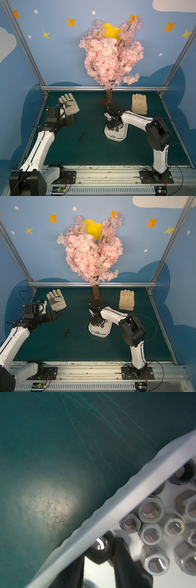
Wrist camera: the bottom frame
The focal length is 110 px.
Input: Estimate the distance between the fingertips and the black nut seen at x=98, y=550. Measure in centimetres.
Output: Roughly 0.8 centimetres.
